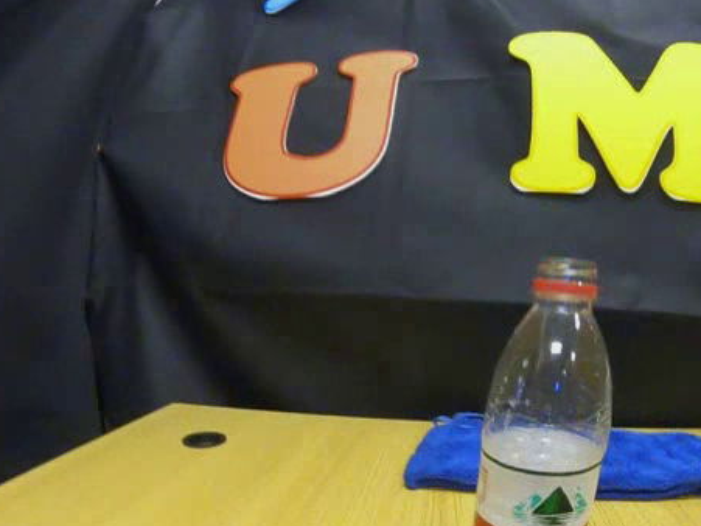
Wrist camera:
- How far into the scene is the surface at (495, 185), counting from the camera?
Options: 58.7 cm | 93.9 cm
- 58.7 cm
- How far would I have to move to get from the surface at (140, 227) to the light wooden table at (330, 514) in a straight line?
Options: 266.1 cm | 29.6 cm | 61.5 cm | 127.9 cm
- 61.5 cm
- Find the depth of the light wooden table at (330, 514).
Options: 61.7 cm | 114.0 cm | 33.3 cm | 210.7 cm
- 33.3 cm
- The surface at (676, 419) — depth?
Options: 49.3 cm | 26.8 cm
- 49.3 cm
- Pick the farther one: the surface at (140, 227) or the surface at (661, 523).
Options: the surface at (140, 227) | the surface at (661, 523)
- the surface at (140, 227)
